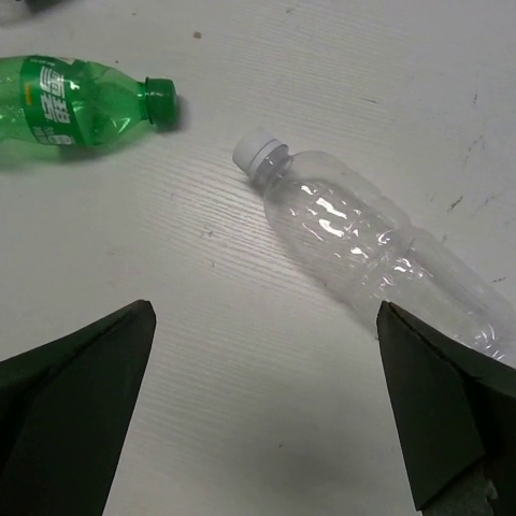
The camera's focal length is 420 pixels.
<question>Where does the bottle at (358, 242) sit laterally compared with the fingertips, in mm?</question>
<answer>59 right</answer>
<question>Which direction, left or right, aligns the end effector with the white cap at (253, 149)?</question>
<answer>left</answer>
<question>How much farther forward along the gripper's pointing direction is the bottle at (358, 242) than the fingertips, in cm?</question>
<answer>11.8</answer>
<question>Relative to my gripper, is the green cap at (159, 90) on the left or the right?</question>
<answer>left</answer>
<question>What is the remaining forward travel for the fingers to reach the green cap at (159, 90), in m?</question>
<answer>0.198</answer>
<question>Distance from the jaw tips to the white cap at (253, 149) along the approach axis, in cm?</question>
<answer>14.1</answer>
